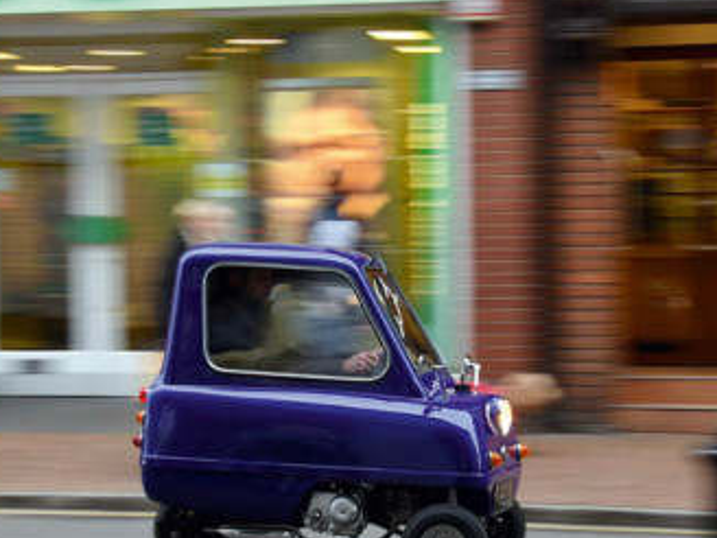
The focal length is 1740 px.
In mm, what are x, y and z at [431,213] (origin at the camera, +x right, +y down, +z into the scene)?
(620, -472, 14675)

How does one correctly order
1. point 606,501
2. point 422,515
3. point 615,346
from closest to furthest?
point 422,515
point 606,501
point 615,346

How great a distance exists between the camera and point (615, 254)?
14375 millimetres

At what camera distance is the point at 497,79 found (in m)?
14.4

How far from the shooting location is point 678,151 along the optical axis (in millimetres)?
15080

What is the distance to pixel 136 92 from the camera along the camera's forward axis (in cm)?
1571

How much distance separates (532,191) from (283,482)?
6626 mm

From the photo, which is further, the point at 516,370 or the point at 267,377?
the point at 516,370

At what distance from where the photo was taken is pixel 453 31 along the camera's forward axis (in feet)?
47.7

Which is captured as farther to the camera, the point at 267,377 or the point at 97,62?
the point at 97,62

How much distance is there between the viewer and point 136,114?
619 inches

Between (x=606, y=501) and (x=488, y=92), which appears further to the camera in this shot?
(x=488, y=92)

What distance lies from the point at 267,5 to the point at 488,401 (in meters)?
7.07

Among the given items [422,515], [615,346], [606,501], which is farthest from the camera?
[615,346]

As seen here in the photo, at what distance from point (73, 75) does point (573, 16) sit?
4.70 m

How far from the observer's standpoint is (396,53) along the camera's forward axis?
48.5ft

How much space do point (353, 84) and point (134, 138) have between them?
218cm

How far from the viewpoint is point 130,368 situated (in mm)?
15843

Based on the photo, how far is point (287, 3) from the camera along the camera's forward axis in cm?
1467

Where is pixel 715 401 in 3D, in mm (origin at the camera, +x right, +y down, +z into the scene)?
(2949, 1091, 14301)

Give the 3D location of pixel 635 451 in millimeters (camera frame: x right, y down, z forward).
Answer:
(2106, 1390, 13216)

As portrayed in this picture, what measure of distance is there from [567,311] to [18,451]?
4.58m

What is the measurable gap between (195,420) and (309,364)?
61 cm
